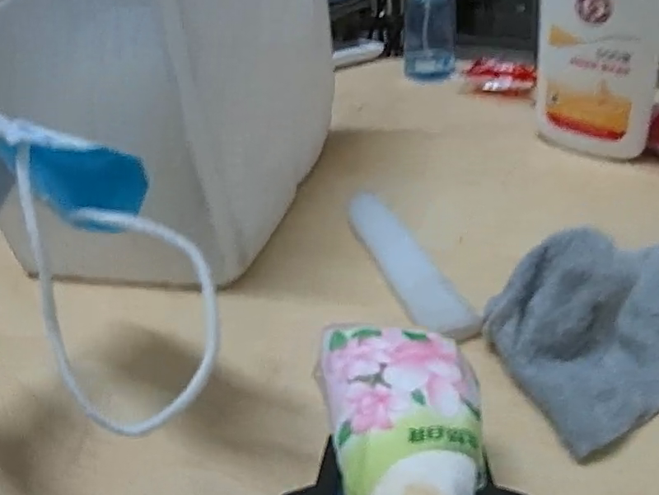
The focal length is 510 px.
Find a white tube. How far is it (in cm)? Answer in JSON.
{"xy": [411, 271], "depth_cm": 21.7}
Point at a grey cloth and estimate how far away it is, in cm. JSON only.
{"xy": [609, 328], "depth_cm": 16.2}
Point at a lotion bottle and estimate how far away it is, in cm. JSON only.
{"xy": [600, 48], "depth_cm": 25.8}
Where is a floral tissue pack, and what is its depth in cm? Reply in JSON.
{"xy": [403, 411], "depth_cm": 10.0}
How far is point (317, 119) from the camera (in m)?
0.29
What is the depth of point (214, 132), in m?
0.18
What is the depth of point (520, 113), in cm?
37.2
